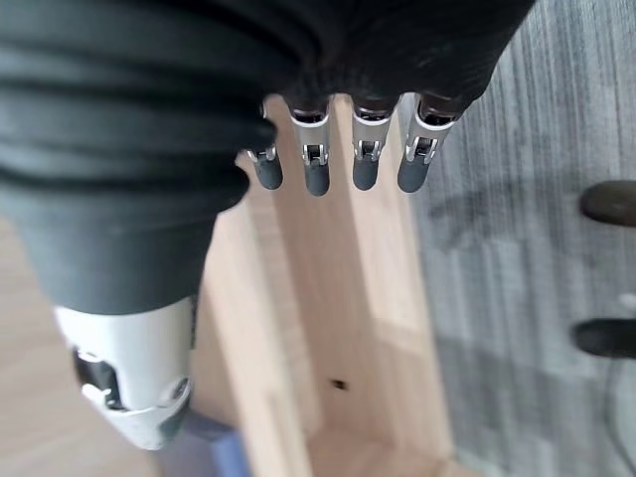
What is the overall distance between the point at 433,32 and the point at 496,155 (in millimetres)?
623

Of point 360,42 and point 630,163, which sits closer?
point 360,42

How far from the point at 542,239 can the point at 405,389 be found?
415 mm

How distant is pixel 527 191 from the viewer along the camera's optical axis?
55.9 centimetres

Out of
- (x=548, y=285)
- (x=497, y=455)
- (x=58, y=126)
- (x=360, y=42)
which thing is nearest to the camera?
(x=58, y=126)

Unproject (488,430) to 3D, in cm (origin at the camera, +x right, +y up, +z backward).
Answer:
(40.7, -38.9, -68.6)

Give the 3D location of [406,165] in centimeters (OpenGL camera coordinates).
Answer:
(5.4, 4.6, -16.2)

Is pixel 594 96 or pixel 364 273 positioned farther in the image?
pixel 364 273

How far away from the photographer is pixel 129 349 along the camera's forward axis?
0.233 ft

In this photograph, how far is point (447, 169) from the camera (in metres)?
0.631

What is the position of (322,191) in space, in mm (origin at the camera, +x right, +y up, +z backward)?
(12, 39, -193)

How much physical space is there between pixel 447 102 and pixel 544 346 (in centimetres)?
67.6

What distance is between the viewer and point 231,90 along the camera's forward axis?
0.172 ft

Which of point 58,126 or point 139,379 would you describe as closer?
point 58,126

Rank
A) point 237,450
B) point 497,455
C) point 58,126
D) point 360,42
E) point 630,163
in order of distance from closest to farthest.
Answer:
point 58,126 < point 360,42 < point 237,450 < point 630,163 < point 497,455

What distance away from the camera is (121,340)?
69mm

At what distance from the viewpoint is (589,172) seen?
19.75 inches

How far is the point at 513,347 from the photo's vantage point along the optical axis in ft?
2.048

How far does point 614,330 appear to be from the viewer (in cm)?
51.5

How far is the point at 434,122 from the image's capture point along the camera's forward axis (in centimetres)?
12.7

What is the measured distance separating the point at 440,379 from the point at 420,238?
33.1 cm

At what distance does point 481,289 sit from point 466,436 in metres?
0.356

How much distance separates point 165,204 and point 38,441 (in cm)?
59.9
